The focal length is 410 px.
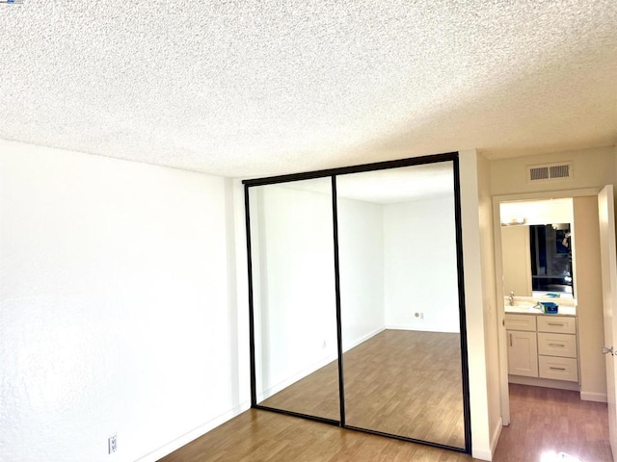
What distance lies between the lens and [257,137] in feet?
8.65

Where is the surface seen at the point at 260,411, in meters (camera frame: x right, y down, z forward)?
(-0.49, 1.84, 4.16)

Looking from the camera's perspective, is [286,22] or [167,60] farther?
[167,60]

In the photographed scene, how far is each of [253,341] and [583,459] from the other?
2.97 m

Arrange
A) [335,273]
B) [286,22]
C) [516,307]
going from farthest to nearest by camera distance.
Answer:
1. [516,307]
2. [335,273]
3. [286,22]

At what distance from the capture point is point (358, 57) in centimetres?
151

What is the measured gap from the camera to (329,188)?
396cm

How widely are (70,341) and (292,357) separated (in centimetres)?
232

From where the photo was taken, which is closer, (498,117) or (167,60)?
(167,60)

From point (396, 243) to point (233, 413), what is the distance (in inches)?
103

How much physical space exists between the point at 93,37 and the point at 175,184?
2.31m

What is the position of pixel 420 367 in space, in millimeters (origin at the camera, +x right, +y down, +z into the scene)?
(1269, 1541, 4602)

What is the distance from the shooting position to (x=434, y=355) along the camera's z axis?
14.5ft

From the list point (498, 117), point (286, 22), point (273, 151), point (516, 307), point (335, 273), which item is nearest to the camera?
point (286, 22)

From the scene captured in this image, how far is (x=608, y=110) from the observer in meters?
2.32

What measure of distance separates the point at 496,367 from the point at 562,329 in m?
1.34

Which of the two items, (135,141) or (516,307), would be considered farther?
(516,307)

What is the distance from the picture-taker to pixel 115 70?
5.14ft

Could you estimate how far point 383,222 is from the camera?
200 inches

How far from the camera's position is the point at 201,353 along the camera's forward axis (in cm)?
371

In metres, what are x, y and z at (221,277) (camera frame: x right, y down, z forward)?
(-0.86, 0.46, 4.01)

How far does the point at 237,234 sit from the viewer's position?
13.9ft

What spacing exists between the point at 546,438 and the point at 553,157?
2.37m
